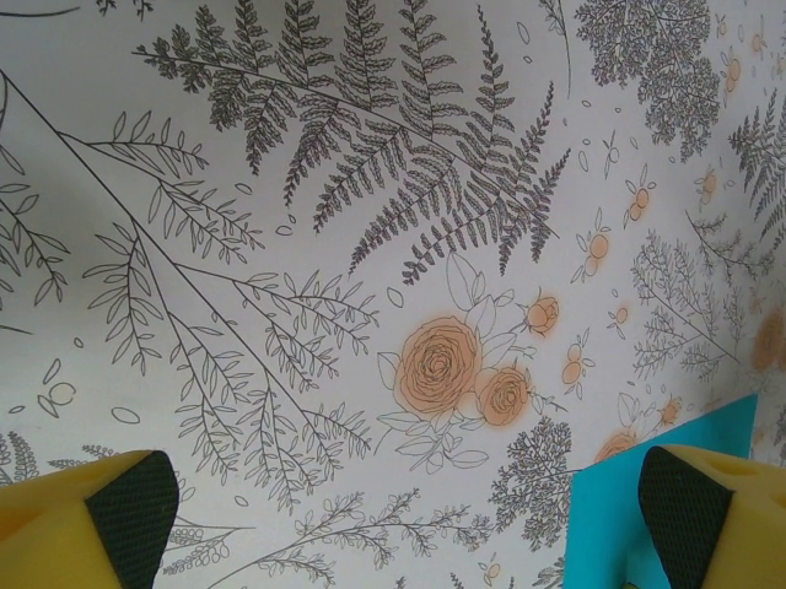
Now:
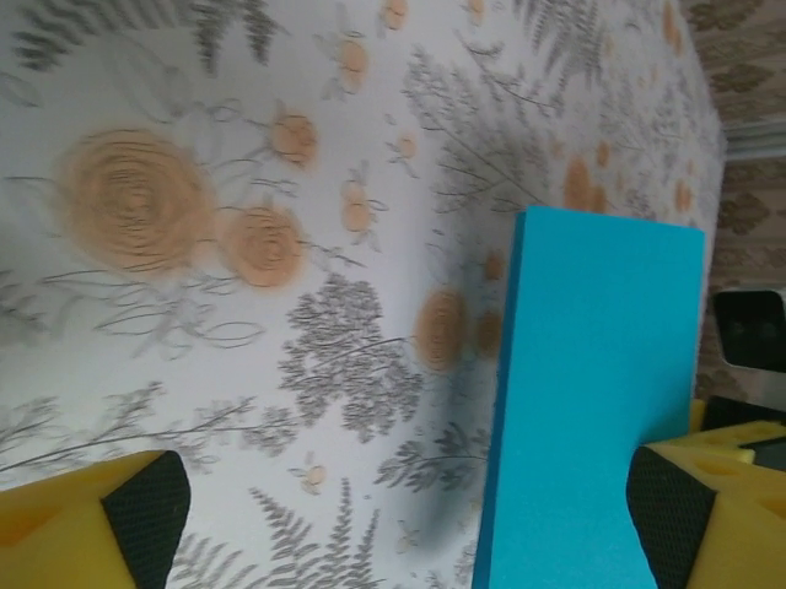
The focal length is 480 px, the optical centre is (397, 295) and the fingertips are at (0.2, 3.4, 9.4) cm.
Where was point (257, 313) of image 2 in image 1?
[488, 444]
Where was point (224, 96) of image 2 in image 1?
[505, 288]
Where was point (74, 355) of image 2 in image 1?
[380, 466]
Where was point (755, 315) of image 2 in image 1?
out of view
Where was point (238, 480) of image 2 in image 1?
[445, 565]
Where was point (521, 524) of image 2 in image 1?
out of view
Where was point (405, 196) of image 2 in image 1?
[611, 355]
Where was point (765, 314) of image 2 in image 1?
out of view
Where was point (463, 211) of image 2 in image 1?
[656, 365]
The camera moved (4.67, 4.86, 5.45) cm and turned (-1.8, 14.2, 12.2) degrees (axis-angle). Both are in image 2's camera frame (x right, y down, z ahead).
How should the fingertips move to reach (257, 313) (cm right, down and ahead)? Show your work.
Same point in image 1: (488, 444)
Lens distortion: small
With the camera's turn undone = (488, 444) rotated by (1.8, -14.2, -12.2) degrees = (395, 415)
Disparity in x = 395 − 257 = 138 px
Pixels from centre = 395 − 397 = -2 px
Depth = (focal length × move right − pixels from centre × move ahead) / disparity = (480 × 4.67 − (-2) × 5.45) / 138 = (2241.6 − (-10.9)) / 138 = 2252.5 / 138 = 16.3 cm
Right of the camera = (x − centre x) × depth / focal length = (257 − 397) × 16.3 / 480 = -4.8 cm
Down from the camera = (y − centre y) × depth / focal length = (313 − 295) × 16.3 / 480 = 0.6 cm
Offset = (right, down, depth) − fingertips = (-4.8, 0.6, 16.3) − (0.2, 3.4, 9.4) = (-5.0, -2.8, 6.9) cm
Between the fingers? no
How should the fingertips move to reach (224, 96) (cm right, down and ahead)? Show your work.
Same point in image 1: (505, 288)
Lens distortion: small
With the camera's turn undone = (505, 288) rotated by (1.8, -14.2, -12.2) degrees = (380, 264)
Disparity in y = 264 − 96 = 168 px
Pixels from centre = 264 − 295 = -31 px
Depth = (focal length × move down − pixels from centre × move ahead) / disparity = (480 × 4.86 − (-31) × 5.45) / 168 = (2332.8 − (-168.95)) / 168 = 2501.75 / 168 = 14.9 cm
Right of the camera = (x − centre x) × depth / focal length = (224 − 397) × 14.9 / 480 = -5.4 cm
Down from the camera = (y − centre y) × depth / focal length = (96 − 295) × 14.9 / 480 = -6.2 cm
Offset = (right, down, depth) − fingertips = (-5.4, -6.2, 14.9) − (0.2, 3.4, 9.4) = (-5.6, -9.6, 5.5) cm
Between the fingers? no
